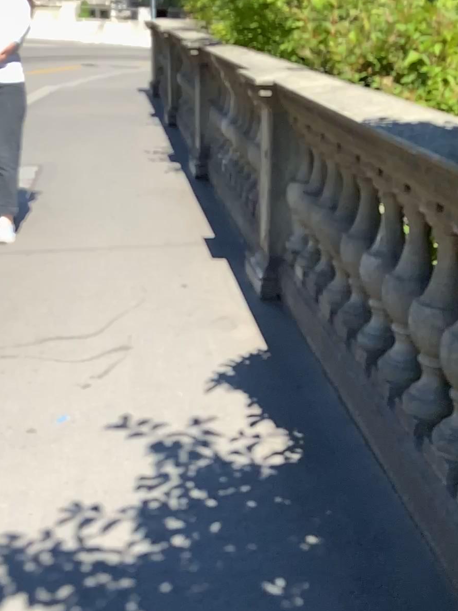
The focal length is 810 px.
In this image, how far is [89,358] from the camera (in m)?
3.43

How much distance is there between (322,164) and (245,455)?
1327 millimetres

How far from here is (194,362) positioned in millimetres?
3398

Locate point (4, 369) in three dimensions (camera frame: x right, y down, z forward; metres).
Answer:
(-0.90, 0.26, 3.33)

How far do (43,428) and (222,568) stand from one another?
1.01 metres

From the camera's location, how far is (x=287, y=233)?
398 centimetres

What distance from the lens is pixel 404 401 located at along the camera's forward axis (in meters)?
2.51

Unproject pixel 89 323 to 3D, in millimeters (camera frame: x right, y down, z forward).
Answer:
(-638, 85, 3796)

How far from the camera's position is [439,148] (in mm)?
1990

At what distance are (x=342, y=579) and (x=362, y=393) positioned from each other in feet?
2.78

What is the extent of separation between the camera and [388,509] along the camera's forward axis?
236cm

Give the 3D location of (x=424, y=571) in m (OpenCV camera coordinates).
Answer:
(0.52, 0.71, 2.08)

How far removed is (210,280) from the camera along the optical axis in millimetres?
4391

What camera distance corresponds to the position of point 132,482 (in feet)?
8.27

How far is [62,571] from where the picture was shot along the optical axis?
212 centimetres
